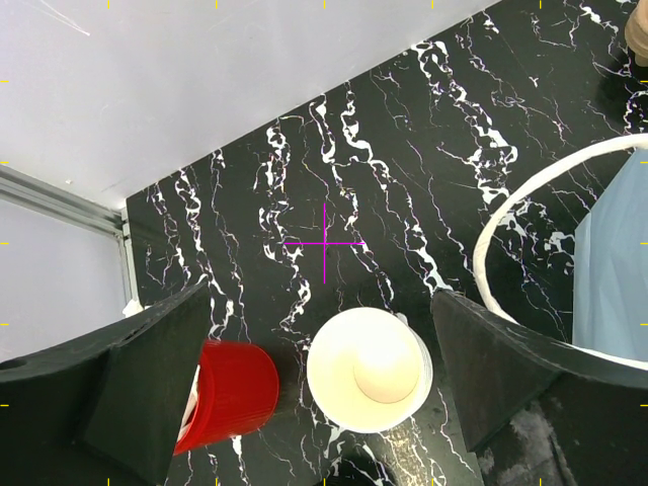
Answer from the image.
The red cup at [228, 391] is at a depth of 0.367 meters.
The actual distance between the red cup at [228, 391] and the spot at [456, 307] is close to 0.300 meters.
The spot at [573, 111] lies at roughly 0.439 meters from the camera.
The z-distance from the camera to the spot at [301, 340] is 0.472 meters.
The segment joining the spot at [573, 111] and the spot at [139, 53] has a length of 0.483 meters.
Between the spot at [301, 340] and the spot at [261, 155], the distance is 0.269 meters.
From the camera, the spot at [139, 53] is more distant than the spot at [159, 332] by 0.314 meters.
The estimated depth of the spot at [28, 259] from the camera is 0.504 meters.
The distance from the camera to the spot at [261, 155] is 0.568 meters.
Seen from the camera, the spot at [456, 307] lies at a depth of 0.125 meters.
